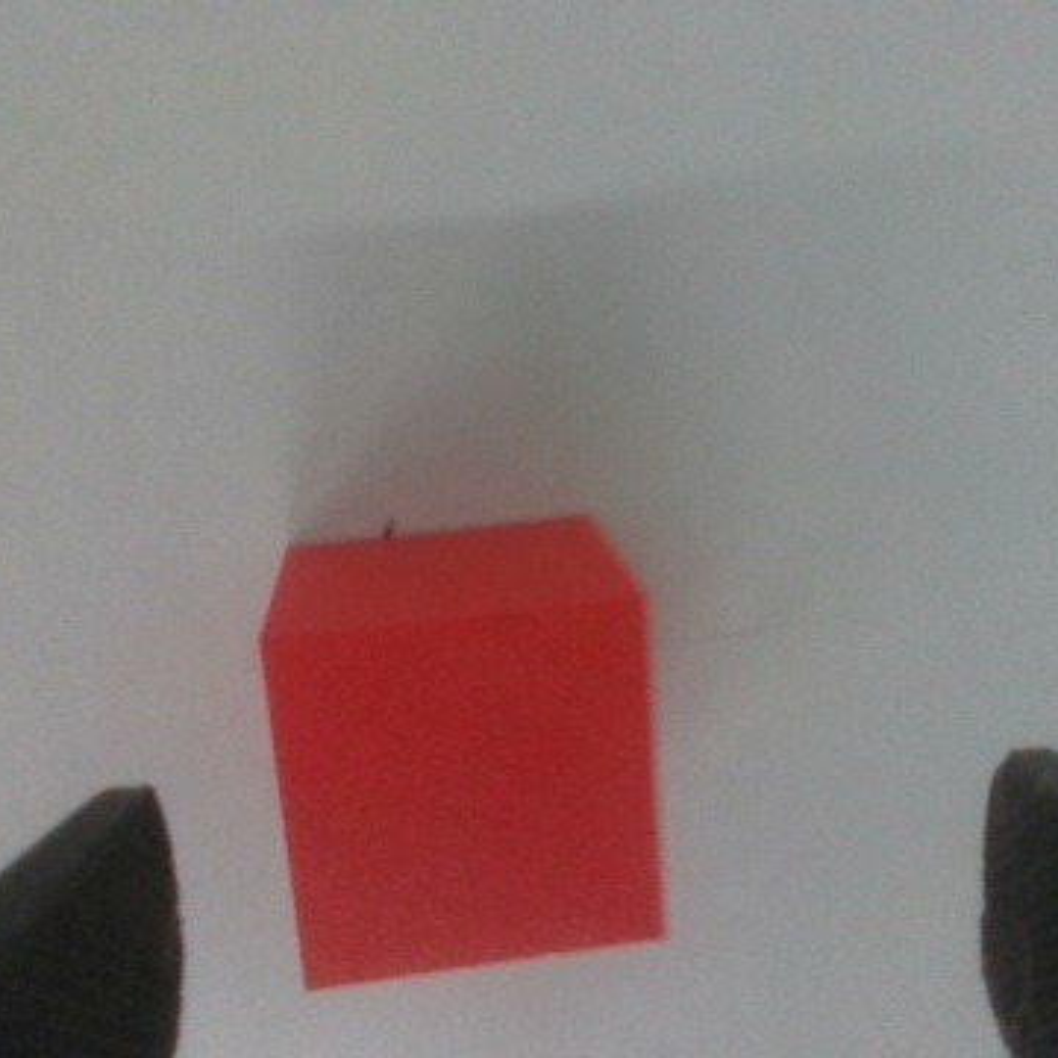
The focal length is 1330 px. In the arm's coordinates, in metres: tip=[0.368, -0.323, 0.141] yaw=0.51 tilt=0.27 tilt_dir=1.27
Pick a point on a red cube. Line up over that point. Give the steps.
Red cube: at (451, 642)
Spot straight below the gripper: (512, 721)
Error right in the picture ≈ -0.007 m
Error up in the picture ≈ 0.010 m
Picture right, in the arm's axes = (cos(yaw), sin(yaw)) = (cos(0.51), sin(0.51)) = (0.873, 0.488)
Picture up, in the arm's axes = (-sin(yaw), cos(yaw)) = (-0.488, 0.873)
Move = error right × picture right + error up × picture up = -0.007 × (0.873, 0.488) + 0.010 × (-0.488, 0.873) = (-0.011, 0.005) m
Target = tip + move = (0.368, -0.323) + (-0.011, 0.005) = (0.357, -0.318) m
Distance to move = √((-0.011)² + 0.005²) = 0.012 m
Already lined up (within 0.02 m)? 0.012 < 0.02, so yes
